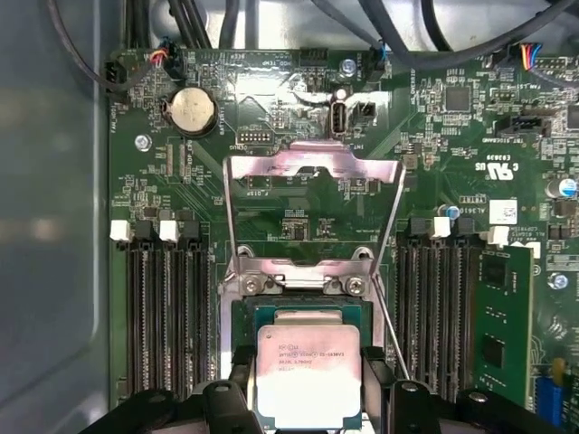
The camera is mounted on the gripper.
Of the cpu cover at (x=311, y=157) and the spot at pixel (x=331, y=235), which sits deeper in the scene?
The spot at pixel (x=331, y=235)
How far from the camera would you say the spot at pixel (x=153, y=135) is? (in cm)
16.5 cm
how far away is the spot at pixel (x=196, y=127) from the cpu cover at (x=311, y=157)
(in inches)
2.6 in
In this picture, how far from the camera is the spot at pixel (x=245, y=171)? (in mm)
122 mm
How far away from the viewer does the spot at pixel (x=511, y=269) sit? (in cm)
14.1 cm
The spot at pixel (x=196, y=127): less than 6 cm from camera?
Nope
